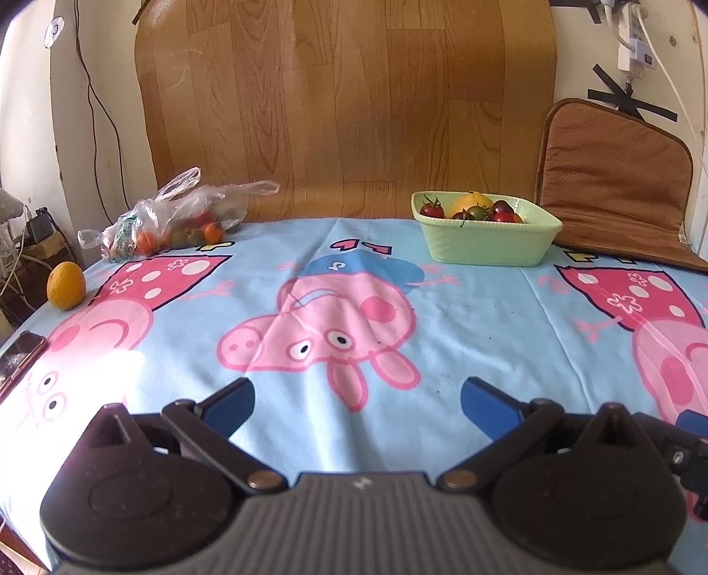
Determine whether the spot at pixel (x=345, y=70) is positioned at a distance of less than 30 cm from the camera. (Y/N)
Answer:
N.
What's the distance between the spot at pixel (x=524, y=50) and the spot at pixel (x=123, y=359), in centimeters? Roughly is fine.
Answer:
63 cm.
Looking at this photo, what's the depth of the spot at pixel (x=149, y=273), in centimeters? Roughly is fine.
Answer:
37 cm.
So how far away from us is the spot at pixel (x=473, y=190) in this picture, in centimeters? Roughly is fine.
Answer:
51 cm.
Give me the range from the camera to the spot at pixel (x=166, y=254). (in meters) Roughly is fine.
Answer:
0.43 m.
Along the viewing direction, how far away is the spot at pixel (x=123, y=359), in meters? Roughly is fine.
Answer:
0.23 m.
